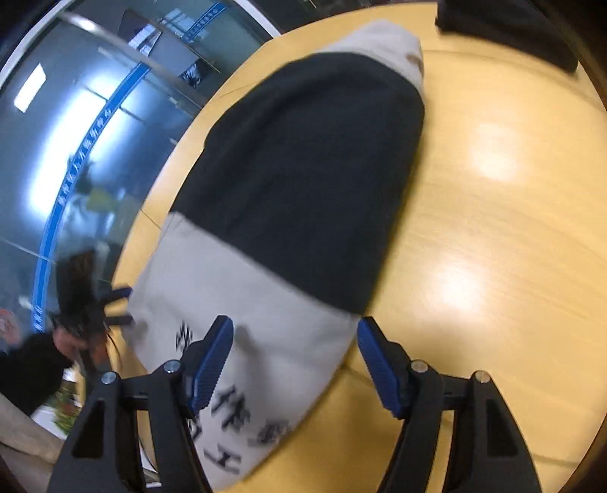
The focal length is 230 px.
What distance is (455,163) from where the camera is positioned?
0.13 meters

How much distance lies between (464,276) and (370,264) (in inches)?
2.36

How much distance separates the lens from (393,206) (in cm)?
14.2

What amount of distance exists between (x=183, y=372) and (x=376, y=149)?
16.7 cm

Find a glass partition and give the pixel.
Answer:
[76,132]

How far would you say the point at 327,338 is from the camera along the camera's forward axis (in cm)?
13.2

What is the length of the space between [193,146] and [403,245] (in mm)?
551

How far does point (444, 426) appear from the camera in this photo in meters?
0.08

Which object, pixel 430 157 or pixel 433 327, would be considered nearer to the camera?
pixel 433 327

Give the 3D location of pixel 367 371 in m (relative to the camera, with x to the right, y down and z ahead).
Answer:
(0.043, 0.069, 0.125)

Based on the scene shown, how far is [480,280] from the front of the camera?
0.10 m

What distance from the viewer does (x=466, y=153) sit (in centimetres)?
12.7

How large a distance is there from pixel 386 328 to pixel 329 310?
1.46 inches

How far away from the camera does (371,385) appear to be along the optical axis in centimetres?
12.0

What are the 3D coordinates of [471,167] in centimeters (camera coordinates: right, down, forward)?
(12.7, -6.6, 12.3)

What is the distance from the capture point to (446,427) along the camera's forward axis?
8.3 cm
